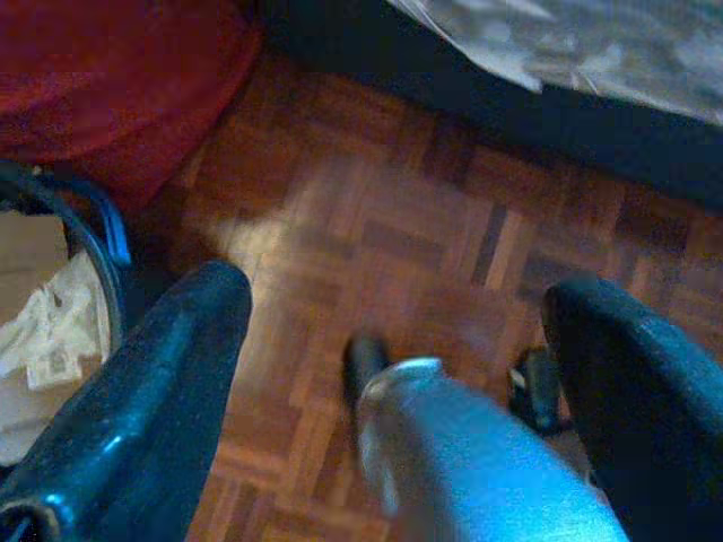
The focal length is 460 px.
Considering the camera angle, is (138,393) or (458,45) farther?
(458,45)

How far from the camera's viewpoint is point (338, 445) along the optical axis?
673 millimetres

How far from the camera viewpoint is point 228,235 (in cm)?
66.6

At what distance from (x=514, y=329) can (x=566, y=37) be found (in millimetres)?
405

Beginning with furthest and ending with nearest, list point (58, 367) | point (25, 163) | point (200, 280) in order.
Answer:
point (58, 367) → point (25, 163) → point (200, 280)

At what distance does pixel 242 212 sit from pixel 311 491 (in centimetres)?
42.2

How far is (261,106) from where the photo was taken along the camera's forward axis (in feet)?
2.16

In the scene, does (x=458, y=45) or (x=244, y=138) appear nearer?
(x=458, y=45)

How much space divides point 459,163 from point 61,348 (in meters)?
0.57

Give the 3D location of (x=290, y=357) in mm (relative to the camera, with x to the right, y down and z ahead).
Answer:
(-108, 126, 671)

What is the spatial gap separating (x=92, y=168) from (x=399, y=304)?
0.42 meters

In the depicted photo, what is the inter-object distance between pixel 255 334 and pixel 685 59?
584mm

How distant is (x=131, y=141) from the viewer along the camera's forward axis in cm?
51.1

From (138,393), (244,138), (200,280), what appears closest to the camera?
(138,393)

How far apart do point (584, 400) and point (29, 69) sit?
1.492ft

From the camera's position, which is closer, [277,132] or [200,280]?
[200,280]

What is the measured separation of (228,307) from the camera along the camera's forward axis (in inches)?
3.31

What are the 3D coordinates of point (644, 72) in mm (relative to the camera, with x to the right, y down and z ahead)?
(251, -178, 408)

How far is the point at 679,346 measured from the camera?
0.07m

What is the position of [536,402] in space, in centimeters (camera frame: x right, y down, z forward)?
(24.2, 18.6, 64.7)

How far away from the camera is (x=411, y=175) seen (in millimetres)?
670

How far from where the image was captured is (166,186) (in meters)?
0.66

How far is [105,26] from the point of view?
40.4cm
